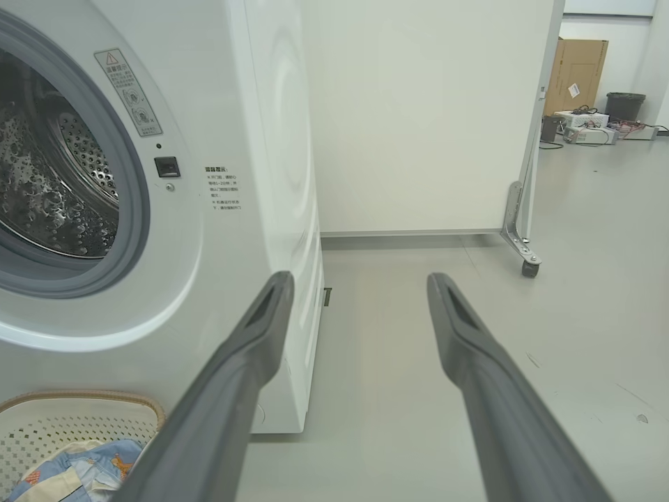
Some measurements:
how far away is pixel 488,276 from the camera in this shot 38.9 inches
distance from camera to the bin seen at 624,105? 97.2 inches
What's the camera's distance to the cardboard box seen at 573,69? 98.2 inches
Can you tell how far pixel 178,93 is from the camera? 12.0 inches
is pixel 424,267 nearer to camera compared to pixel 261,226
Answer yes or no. No
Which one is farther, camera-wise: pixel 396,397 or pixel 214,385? Pixel 396,397
